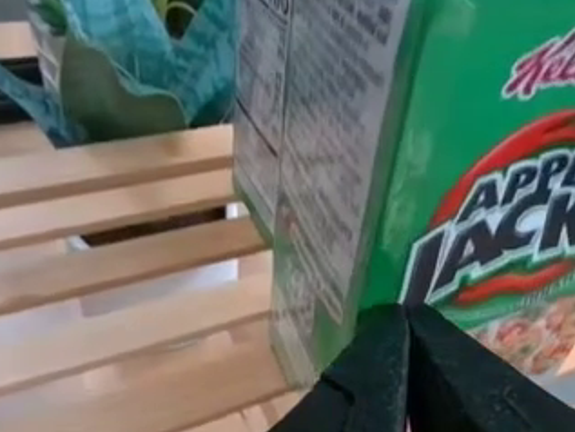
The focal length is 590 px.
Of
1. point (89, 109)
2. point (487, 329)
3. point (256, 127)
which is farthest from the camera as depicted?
point (89, 109)

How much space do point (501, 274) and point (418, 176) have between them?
1.40 inches

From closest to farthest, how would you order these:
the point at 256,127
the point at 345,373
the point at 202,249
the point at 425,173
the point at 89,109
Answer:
the point at 345,373 → the point at 425,173 → the point at 256,127 → the point at 202,249 → the point at 89,109

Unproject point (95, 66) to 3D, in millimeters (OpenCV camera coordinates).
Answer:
(-67, -53, 217)

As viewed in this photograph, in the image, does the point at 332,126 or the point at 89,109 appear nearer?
the point at 332,126

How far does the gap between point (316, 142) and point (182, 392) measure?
82 millimetres

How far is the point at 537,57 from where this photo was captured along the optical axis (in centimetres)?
8.6

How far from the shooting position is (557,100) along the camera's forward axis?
0.092 m

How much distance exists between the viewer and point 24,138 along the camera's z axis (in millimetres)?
514

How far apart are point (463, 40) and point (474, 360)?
4.4 cm

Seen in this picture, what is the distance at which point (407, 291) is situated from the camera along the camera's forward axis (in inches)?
4.37

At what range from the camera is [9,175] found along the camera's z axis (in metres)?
0.219

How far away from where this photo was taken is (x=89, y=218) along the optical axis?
0.207 m

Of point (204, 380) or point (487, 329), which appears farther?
point (204, 380)

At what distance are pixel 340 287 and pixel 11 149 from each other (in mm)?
453

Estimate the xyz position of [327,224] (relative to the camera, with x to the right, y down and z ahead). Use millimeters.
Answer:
(9, 2, 122)

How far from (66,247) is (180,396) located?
7.0 cm

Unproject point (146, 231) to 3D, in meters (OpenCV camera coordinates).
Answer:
(-0.050, 0.006, 0.221)

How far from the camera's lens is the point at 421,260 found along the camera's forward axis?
10.7cm

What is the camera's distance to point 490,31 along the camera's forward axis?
8.1 cm

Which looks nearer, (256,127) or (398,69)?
(398,69)

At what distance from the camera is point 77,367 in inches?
6.54

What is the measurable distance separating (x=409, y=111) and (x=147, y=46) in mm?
271
